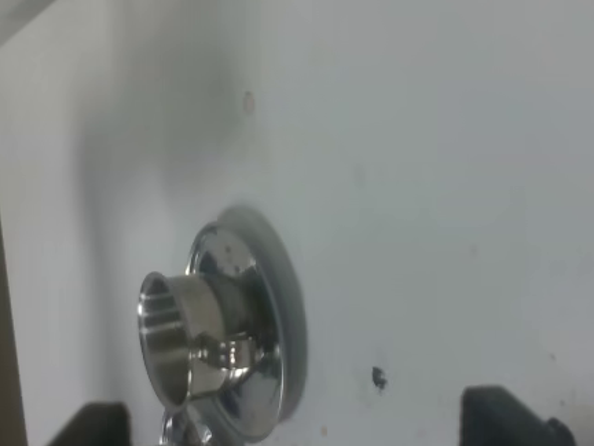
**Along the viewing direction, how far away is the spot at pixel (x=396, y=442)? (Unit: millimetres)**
284

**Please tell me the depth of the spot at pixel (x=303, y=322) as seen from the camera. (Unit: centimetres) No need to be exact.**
33

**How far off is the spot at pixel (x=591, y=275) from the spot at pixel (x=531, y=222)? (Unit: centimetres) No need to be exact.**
2

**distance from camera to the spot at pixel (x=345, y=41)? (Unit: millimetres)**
283

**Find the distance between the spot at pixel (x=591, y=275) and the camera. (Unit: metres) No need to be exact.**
0.21

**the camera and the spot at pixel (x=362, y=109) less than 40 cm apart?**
yep

